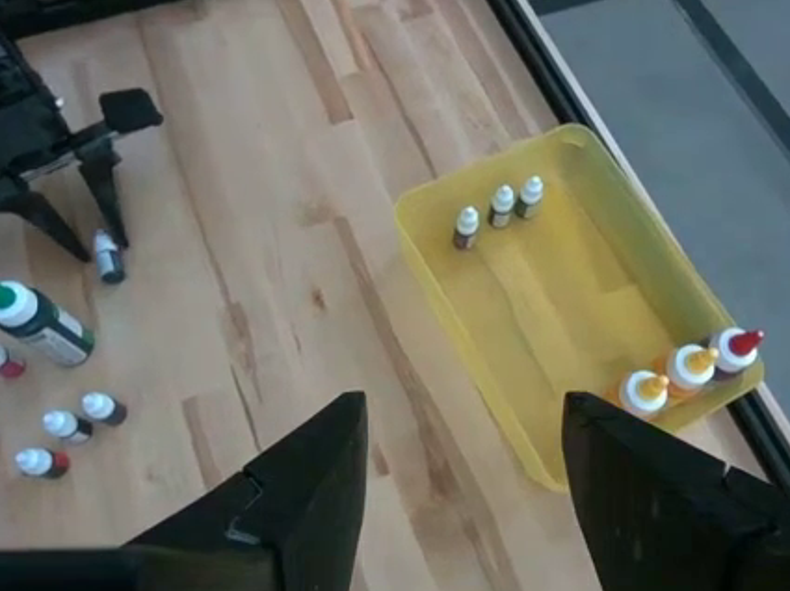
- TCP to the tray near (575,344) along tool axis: 37.0 centimetres
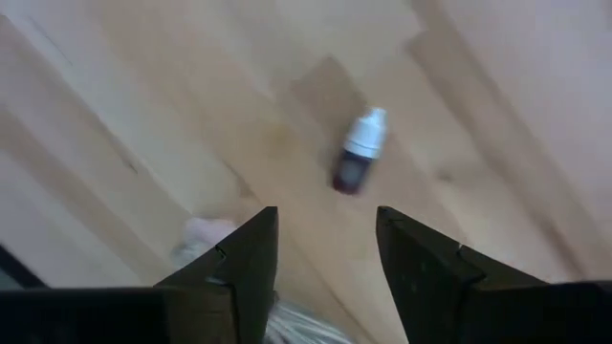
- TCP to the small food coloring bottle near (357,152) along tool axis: 6.0 centimetres
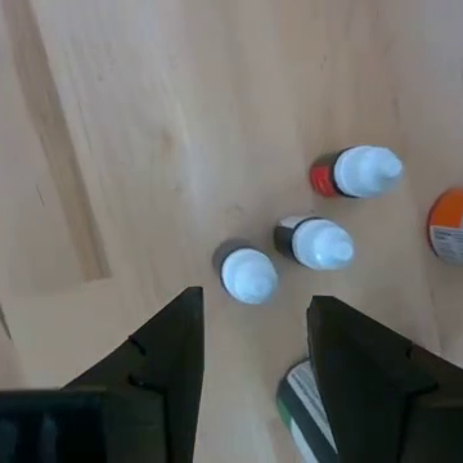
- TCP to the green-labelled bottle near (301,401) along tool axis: 3.0 centimetres
